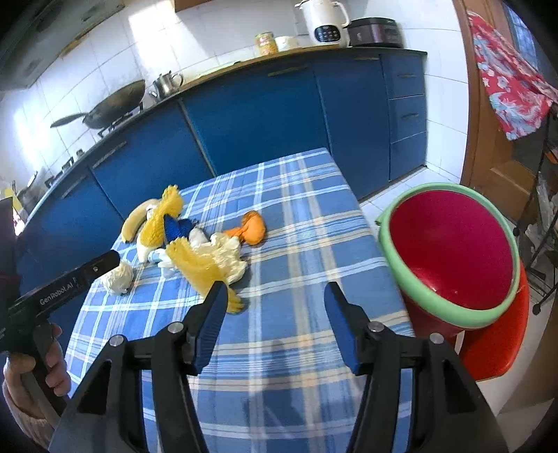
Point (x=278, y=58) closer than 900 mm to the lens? yes
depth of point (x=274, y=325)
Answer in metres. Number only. 0.194
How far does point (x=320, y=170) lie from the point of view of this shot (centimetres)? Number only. 37.8
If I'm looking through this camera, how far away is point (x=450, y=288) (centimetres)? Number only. 34.6
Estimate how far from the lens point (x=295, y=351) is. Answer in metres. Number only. 0.169
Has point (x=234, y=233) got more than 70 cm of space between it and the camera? no
